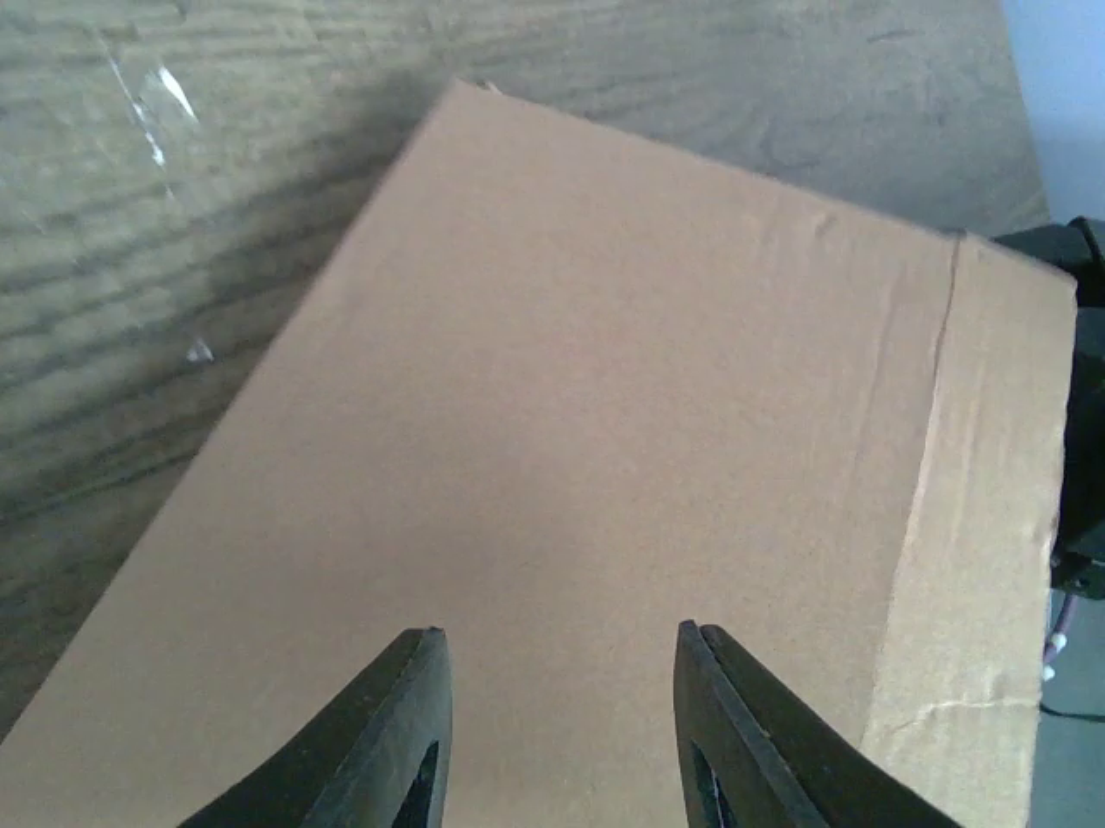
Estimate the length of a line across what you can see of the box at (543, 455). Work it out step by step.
Physical span ≈ 18.7 cm
Edge pixels: (199, 455), (1062, 455)
Apparent span = 1062 - 199 = 863 px
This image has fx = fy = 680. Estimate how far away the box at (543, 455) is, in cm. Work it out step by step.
Depth = focal length × physical span / apparent span = 680 × 18.7 / 863 = 14.7 cm
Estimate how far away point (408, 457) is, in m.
0.141
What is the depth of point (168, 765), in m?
0.121
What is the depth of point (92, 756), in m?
0.121
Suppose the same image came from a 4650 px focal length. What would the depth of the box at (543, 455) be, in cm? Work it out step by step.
Depth = focal length × physical span / apparent span = 4650 × 18.7 / 863 = 100.8 cm
